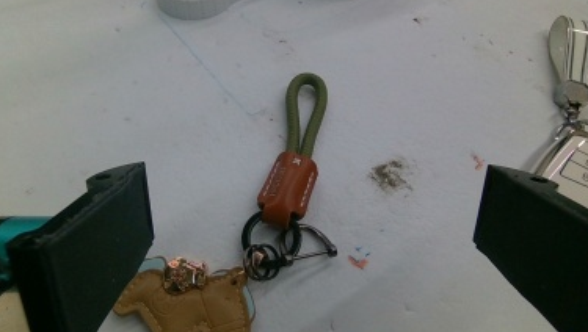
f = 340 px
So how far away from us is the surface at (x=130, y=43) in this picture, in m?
0.232 m

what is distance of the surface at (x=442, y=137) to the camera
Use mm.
209 mm

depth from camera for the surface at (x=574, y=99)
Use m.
0.225 m

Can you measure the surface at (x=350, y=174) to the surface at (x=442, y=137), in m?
0.067 m

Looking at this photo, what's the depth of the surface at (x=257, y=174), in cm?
18.2 cm

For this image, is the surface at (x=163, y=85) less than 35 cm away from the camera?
Yep

